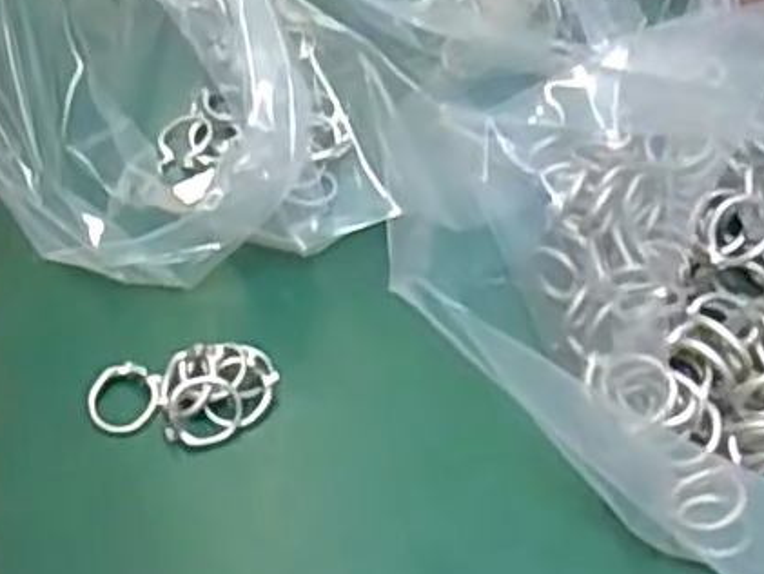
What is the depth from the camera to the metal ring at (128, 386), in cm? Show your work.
Opposite edges: (85, 399), (161, 399)
Real span across the view ≈ 2.4 cm
Span in pixels = 161 - 85 = 76 px
Focal length ≈ 1110 px
Distance = focal length × real span / span in pixels = 1110 × 2.4 / 76 = 35.1 cm
